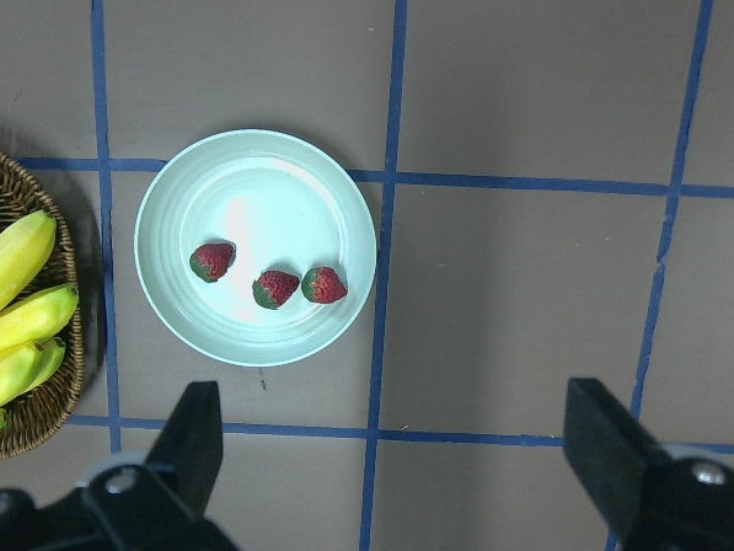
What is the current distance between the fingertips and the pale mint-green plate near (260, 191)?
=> 13.5 in
